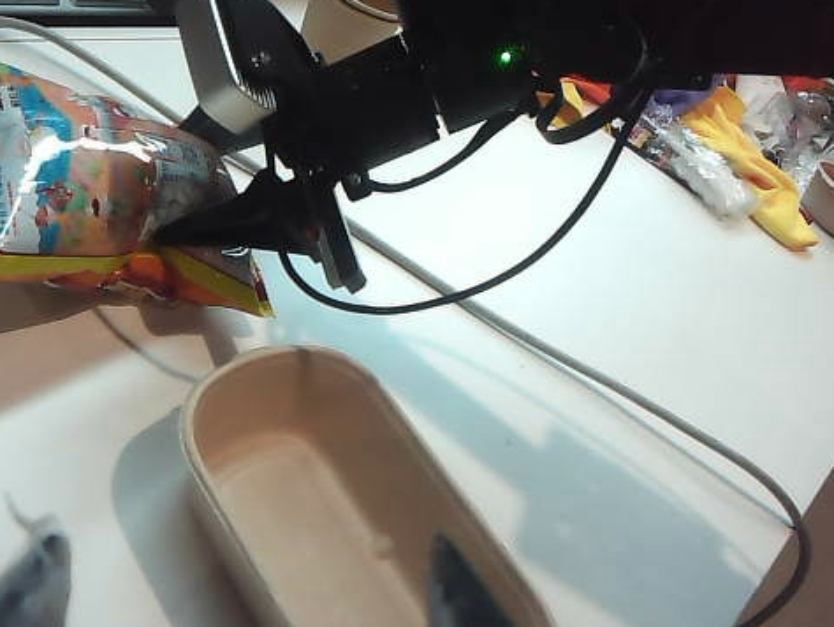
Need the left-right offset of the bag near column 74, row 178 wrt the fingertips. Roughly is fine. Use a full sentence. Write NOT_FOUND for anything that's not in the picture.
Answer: Measured left/right from the fingertips, the bag near column 74, row 178 sits 0.09 meters to the left.
